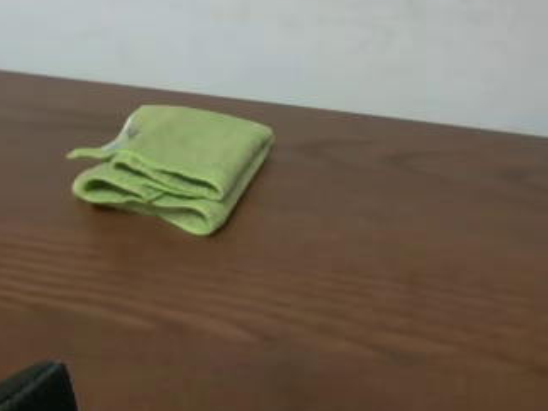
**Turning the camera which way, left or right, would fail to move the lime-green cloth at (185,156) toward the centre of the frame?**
right

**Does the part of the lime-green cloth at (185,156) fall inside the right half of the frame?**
no

